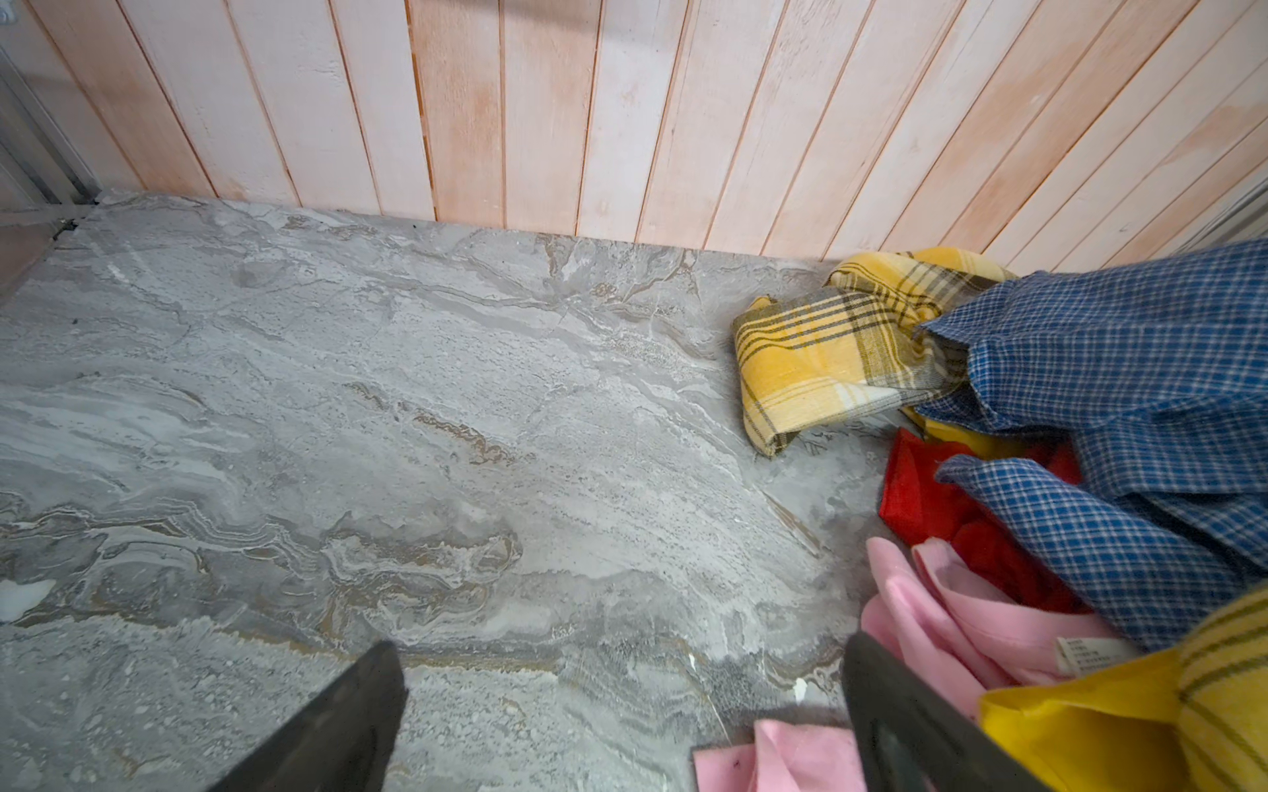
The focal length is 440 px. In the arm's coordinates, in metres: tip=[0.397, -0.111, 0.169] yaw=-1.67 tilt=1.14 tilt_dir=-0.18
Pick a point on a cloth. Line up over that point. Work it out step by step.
Cloth: at (834, 356)
Where the gripper would land: (564, 729)
Error right in the picture ≈ 0.174 m
Error up in the picture ≈ 0.204 m
Picture right, in the arm's axes = (cos(yaw), sin(yaw)) = (cos(-1.67), sin(-1.67)) = (-0.099, -0.995)
Picture up, in the arm's axes = (-sin(yaw), cos(yaw)) = (0.995, -0.099)
Move = error right × picture right + error up × picture up = 0.174 × (-0.099, -0.995) + 0.204 × (0.995, -0.099) = (0.186, -0.193) m
Target = tip + move = (0.397, -0.111) + (0.186, -0.193) = (0.583, -0.304) m
Length of the move = √(0.186² + (-0.193)²) = 0.268 m
Lined up to begin with (within 0.02 m)? 0.268 ≥ 0.02, so no
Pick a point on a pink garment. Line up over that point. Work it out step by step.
Pink garment: at (794, 757)
Where the gripper would land: (564, 729)
Error right in the picture ≈ 0.108 m
Error up in the picture ≈ -0.011 m
Picture right, in the arm's axes = (cos(yaw), sin(yaw)) = (cos(-1.67), sin(-1.67)) = (-0.099, -0.995)
Picture up, in the arm's axes = (-sin(yaw), cos(yaw)) = (0.995, -0.099)
Move = error right × picture right + error up × picture up = 0.108 × (-0.099, -0.995) + (-0.011) × (0.995, -0.099) = (-0.022, -0.106) m
Target = tip + move = (0.397, -0.111) + (-0.022, -0.106) = (0.375, -0.217) m
Length of the move = √((-0.022)² + (-0.106)²) = 0.108 m
Lined up to begin with (within 0.02 m)? 0.108 ≥ 0.02, so no
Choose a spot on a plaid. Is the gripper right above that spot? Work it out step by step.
Plaid: at (1125, 356)
Where the gripper would land: (564, 729)
Error right in the picture ≈ 0.263 m
Error up in the picture ≈ 0.138 m
Picture right, in the arm's axes = (cos(yaw), sin(yaw)) = (cos(-1.67), sin(-1.67)) = (-0.099, -0.995)
Picture up, in the arm's axes = (-sin(yaw), cos(yaw)) = (0.995, -0.099)
Move = error right × picture right + error up × picture up = 0.263 × (-0.099, -0.995) + 0.138 × (0.995, -0.099) = (0.111, -0.275) m
Target = tip + move = (0.397, -0.111) + (0.111, -0.275) = (0.508, -0.386) m
Length of the move = √(0.111² + (-0.275)²) = 0.297 m
Lined up (within 0.02 m)? 0.297 ≥ 0.02, so no
